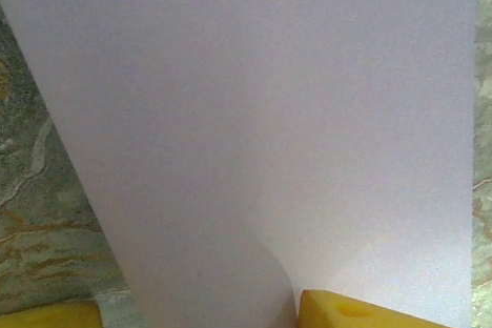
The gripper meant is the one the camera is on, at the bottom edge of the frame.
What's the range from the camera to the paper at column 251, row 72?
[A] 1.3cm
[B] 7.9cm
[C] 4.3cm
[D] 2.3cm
[B]
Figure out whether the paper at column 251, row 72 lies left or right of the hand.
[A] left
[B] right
[B]
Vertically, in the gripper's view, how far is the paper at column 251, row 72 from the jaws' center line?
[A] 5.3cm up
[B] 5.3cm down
[A]
